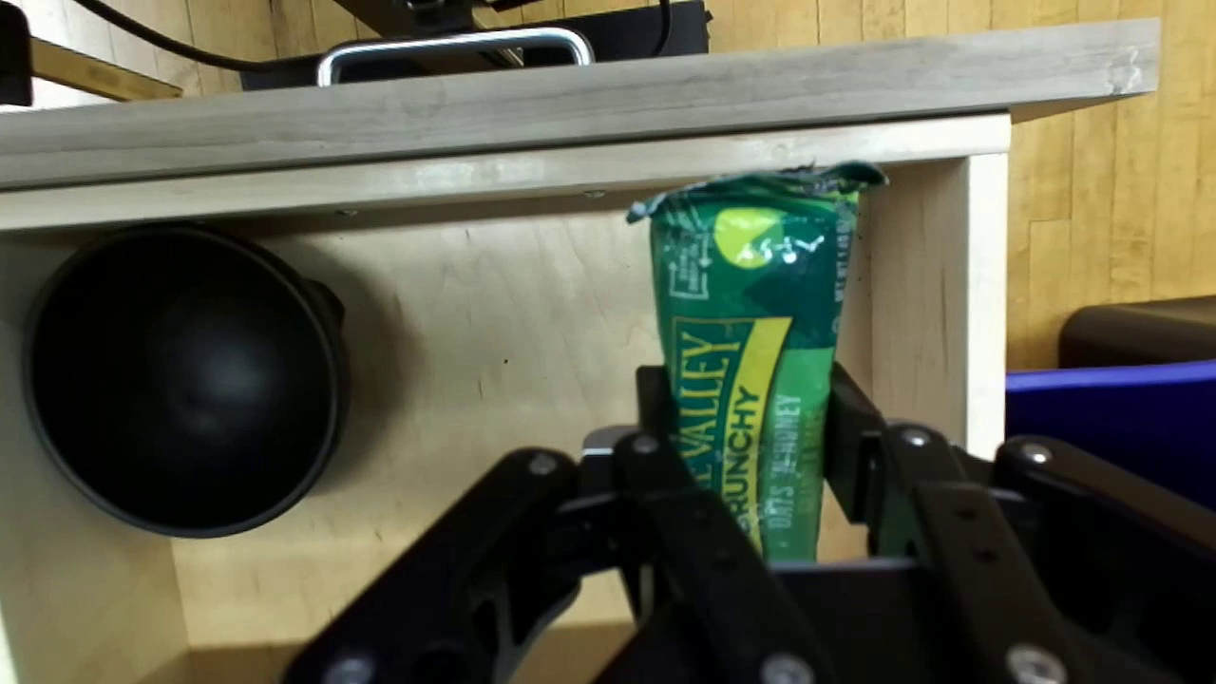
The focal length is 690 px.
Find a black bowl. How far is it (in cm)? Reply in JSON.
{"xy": [181, 380], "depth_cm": 30.9}
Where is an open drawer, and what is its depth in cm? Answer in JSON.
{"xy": [494, 380], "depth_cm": 32.4}
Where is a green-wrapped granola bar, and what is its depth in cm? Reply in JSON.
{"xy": [750, 370], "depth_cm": 14.2}
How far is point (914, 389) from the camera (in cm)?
27.3
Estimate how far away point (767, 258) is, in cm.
13.2
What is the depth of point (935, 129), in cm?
20.9
